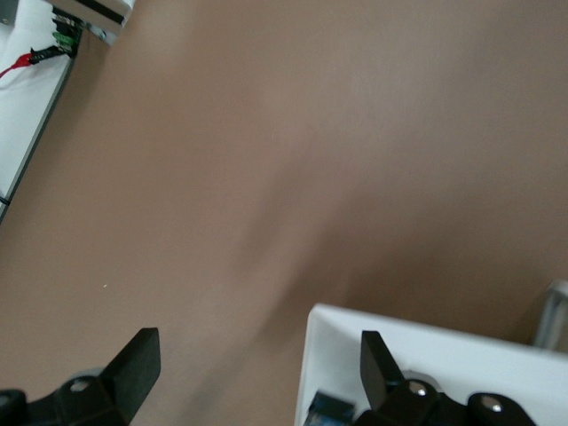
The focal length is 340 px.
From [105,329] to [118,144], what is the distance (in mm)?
270

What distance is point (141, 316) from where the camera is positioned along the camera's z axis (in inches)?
18.86

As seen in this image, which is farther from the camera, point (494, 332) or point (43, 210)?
point (43, 210)

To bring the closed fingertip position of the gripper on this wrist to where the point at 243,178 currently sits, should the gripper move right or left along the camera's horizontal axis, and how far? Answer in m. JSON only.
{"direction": "left", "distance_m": 0.040}

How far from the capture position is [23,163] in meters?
0.490

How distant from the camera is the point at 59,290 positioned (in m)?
0.509

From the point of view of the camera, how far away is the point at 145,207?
45.2 cm

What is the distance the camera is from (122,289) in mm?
480

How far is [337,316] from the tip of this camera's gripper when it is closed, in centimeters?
11.0

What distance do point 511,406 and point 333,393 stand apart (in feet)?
0.635

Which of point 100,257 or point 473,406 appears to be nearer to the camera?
point 473,406

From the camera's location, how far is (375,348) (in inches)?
5.11

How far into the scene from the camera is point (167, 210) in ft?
1.460

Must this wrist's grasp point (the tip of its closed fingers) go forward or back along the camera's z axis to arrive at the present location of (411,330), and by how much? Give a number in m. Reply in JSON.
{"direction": "forward", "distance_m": 0.081}

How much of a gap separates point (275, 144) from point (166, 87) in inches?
6.16

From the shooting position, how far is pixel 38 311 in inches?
20.70

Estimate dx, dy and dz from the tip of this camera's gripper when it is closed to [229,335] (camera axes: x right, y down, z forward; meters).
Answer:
(-0.064, 0.098, 0.285)

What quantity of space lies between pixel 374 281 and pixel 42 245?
477 millimetres

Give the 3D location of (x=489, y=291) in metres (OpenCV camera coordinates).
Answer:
(0.218, 0.083, 0.365)

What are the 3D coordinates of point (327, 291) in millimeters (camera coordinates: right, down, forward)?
(48, 92, 408)

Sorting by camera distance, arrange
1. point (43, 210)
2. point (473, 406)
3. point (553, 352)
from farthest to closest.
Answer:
1. point (43, 210)
2. point (553, 352)
3. point (473, 406)

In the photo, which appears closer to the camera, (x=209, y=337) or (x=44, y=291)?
(x=209, y=337)

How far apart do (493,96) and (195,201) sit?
0.350m

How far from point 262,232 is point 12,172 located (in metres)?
0.386

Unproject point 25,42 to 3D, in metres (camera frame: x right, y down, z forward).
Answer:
(-0.350, -0.231, 0.457)

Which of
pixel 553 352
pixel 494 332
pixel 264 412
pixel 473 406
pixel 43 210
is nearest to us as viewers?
pixel 473 406

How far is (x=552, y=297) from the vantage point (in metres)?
0.345
